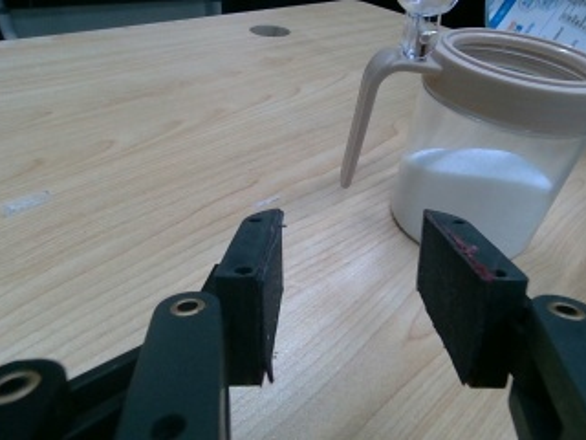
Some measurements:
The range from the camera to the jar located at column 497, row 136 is 6.2 inches.
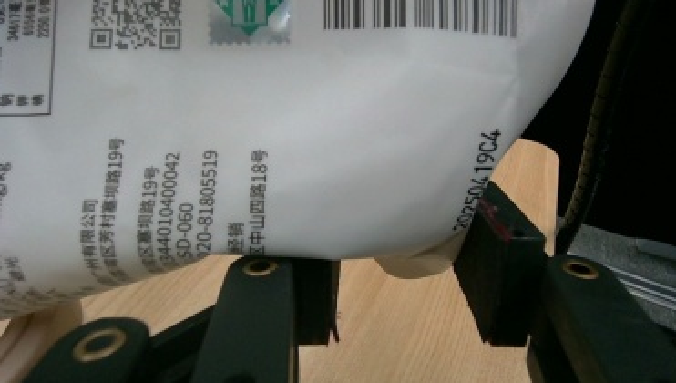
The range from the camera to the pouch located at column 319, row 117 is 2.4 inches.
